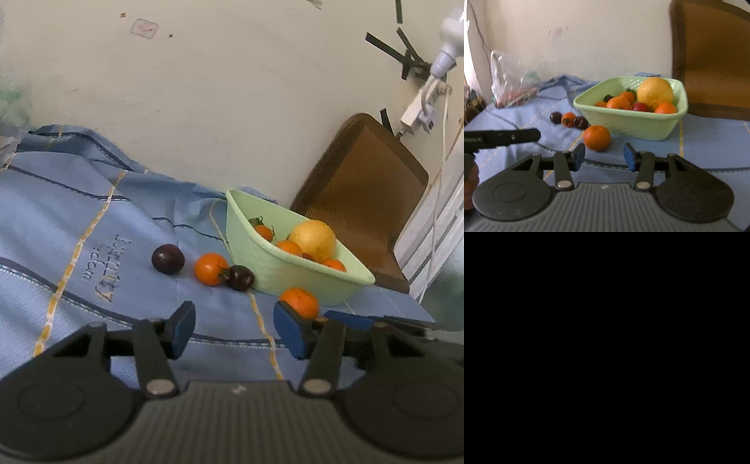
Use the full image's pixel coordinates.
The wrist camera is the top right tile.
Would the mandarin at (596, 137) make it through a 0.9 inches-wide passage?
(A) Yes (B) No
(B) No
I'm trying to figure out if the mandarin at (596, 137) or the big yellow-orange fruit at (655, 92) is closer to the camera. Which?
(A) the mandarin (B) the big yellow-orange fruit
(A) the mandarin
